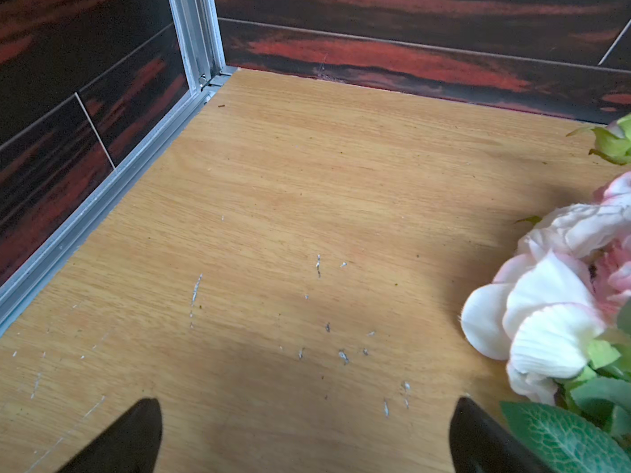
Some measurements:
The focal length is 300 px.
1. Along the viewing direction, how far away is the spot at (477, 311)?
Looking through the camera, the spot at (477, 311) is about 0.175 metres away.
2. Along the viewing direction, how far away is the spot at (32, 101)?
Looking through the camera, the spot at (32, 101) is about 0.238 metres away.
3. Along the viewing direction, how far away is the spot at (189, 198)?
Looking through the camera, the spot at (189, 198) is about 0.254 metres away.
4. Along the viewing direction, how far away is the spot at (117, 426)?
Looking through the camera, the spot at (117, 426) is about 0.074 metres away.
5. Along the viewing direction, how far away is the spot at (616, 472)?
Looking through the camera, the spot at (616, 472) is about 0.129 metres away.
6. Along the viewing direction, how far away is the spot at (378, 298)?
Looking through the camera, the spot at (378, 298) is about 0.201 metres away.
7. Does the gap between the lens and the spot at (514, 5) exceed 0.5 metres?
No.
